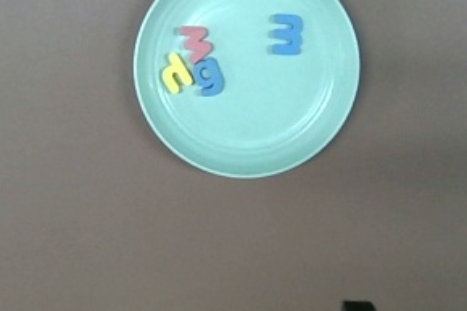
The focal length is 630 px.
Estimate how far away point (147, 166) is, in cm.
59.7
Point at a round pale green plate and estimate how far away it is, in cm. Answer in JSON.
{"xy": [282, 105], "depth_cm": 57.8}
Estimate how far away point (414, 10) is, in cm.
56.8
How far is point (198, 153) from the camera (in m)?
0.576
